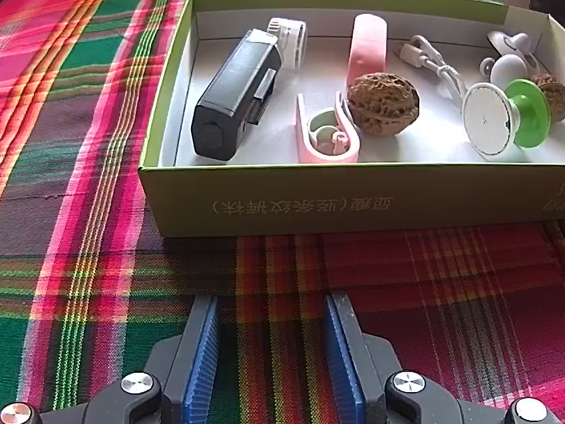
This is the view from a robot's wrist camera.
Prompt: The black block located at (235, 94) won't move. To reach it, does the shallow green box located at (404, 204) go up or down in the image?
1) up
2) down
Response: 1

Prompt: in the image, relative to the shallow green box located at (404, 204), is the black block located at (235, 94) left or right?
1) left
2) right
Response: 1

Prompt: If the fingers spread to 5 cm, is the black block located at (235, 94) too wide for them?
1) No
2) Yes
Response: 1

